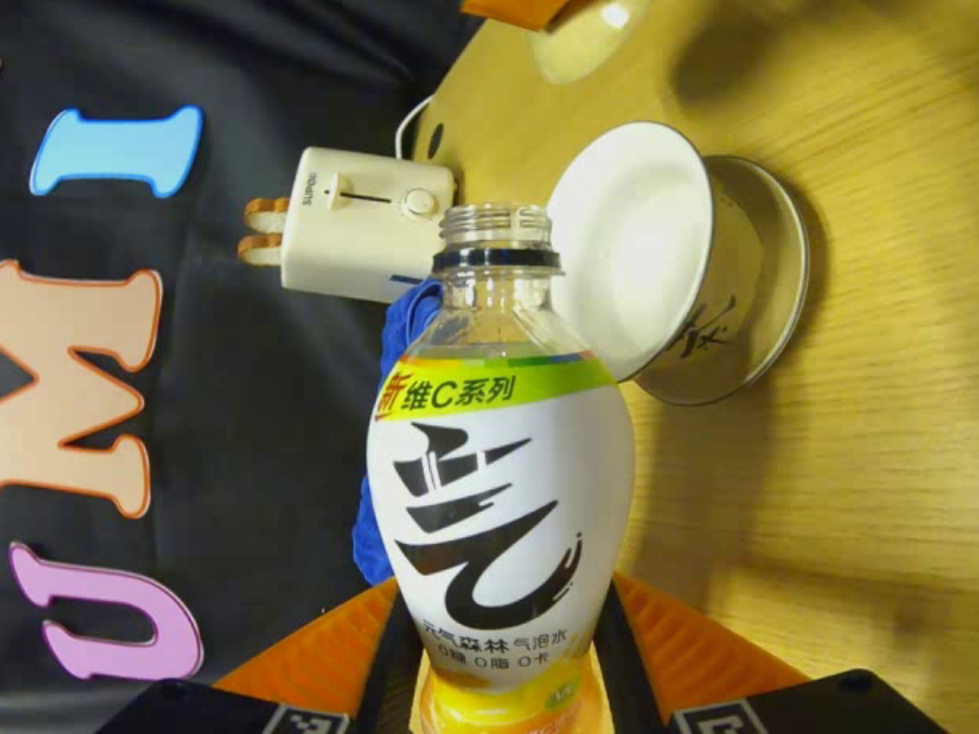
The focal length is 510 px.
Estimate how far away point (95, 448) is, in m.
0.507
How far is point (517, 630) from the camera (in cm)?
9.5
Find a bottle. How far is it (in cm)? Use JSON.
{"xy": [498, 432], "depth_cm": 8.8}
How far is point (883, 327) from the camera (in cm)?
12.9
